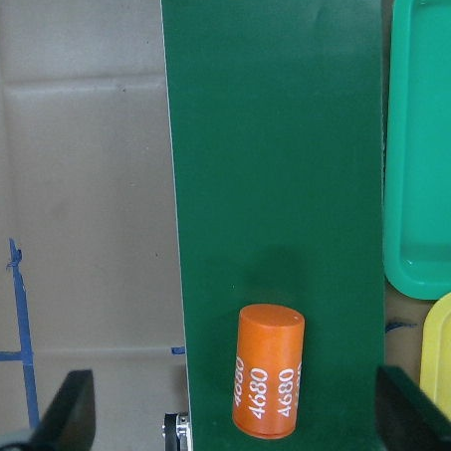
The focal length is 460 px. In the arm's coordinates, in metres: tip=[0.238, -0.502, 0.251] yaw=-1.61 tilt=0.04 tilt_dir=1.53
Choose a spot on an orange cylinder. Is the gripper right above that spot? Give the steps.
Orange cylinder: at (270, 329)
Spot straight below the gripper: (225, 268)
Error right in the picture ≈ 0.029 m
Error up in the picture ≈ -0.033 m
Picture right, in the arm's axes = (cos(yaw), sin(yaw)) = (cos(-1.61), sin(-1.61)) = (-0.039, -0.999)
Picture up, in the arm's axes = (-sin(yaw), cos(yaw)) = (0.999, -0.039)
Move = error right × picture right + error up × picture up = 0.029 × (-0.039, -0.999) + (-0.033) × (0.999, -0.039) = (-0.034, -0.028) m
Target = tip + move = (0.238, -0.502) + (-0.034, -0.028) = (0.204, -0.530) m
Length of the move = √((-0.034)² + (-0.028)²) = 0.044 m
Lined up (within 0.02 m)? 0.044 ≥ 0.02, so no
